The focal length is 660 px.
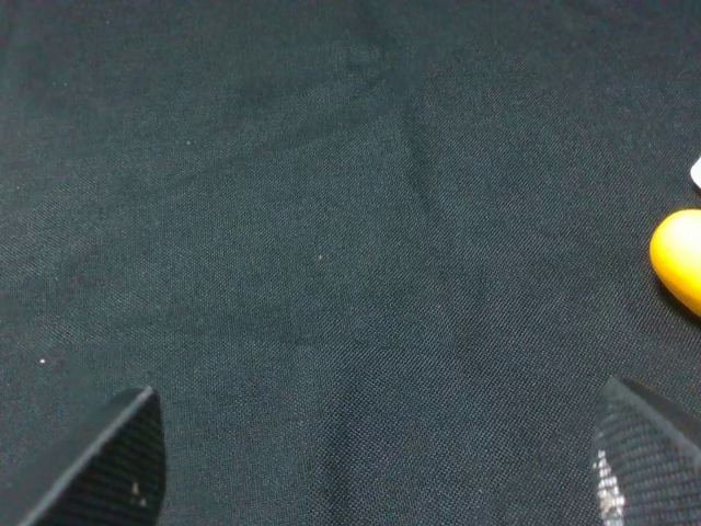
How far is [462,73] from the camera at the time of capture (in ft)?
1.68

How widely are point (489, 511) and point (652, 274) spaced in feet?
0.59

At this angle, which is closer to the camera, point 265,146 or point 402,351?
point 402,351

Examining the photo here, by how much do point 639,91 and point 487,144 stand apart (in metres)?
0.13

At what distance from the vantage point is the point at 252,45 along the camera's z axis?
0.53m

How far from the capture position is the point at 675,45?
1.722ft

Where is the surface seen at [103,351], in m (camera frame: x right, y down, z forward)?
(-0.144, 0.054, 0.394)

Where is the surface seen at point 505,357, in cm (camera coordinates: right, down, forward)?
(9.1, 5.7, 38.9)

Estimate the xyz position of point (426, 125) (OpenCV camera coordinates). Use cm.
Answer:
(5.6, -9.7, 48.4)

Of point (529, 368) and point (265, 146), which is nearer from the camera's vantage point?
point (529, 368)

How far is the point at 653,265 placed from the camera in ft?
1.38

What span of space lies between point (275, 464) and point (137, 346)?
0.11 m

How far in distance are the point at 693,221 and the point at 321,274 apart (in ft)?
0.71

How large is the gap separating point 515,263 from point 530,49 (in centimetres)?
19.8

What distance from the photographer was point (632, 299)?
408 mm

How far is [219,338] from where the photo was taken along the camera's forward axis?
398mm

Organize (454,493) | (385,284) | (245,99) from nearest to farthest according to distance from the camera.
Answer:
1. (454,493)
2. (385,284)
3. (245,99)

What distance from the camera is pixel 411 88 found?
50.4 centimetres

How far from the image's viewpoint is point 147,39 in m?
0.54

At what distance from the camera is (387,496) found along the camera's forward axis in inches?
13.76

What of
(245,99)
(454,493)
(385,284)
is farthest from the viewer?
(245,99)

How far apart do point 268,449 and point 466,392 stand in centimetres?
11.4

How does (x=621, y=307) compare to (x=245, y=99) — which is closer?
(x=621, y=307)
